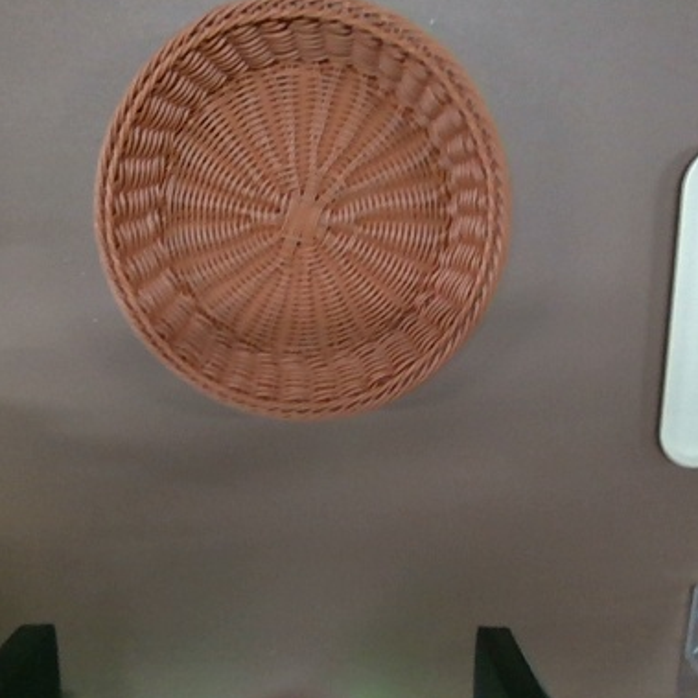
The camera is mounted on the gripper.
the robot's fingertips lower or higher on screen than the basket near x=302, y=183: lower
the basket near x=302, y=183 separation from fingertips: 43 centimeters
